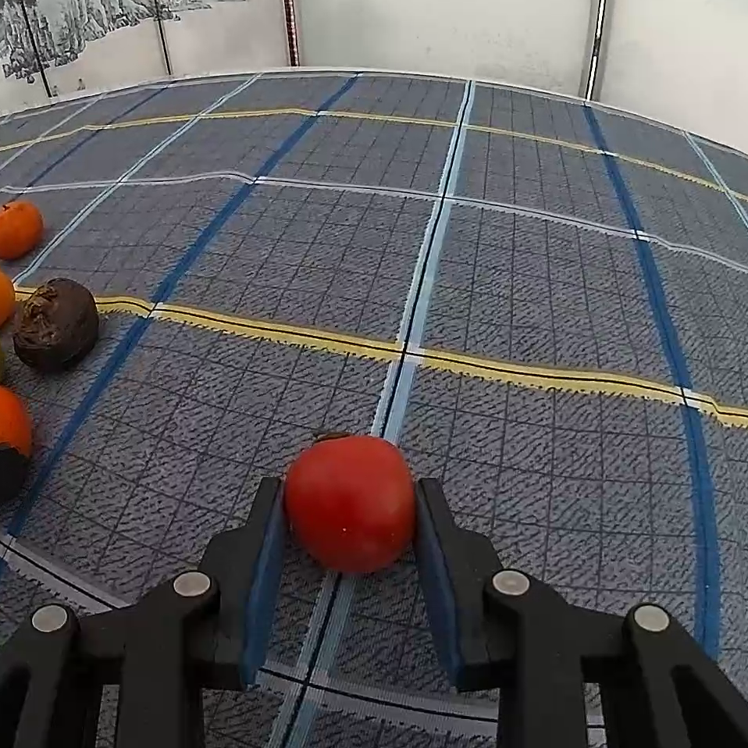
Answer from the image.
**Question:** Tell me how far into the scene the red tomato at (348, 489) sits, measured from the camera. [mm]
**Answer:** Approximately 103 millimeters

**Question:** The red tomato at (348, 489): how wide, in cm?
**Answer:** Approximately 3.0 centimeters

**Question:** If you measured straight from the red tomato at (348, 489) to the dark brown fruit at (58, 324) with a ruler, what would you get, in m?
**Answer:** Approximately 0.129 meters

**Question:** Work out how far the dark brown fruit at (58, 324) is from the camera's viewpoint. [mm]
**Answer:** Approximately 157 millimeters

